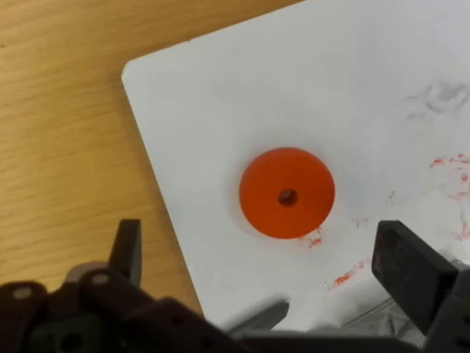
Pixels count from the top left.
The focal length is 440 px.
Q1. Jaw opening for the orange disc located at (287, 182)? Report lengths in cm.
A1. 3.8 cm, roughly.

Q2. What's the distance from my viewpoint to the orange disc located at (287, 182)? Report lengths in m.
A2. I'd estimate 0.177 m.

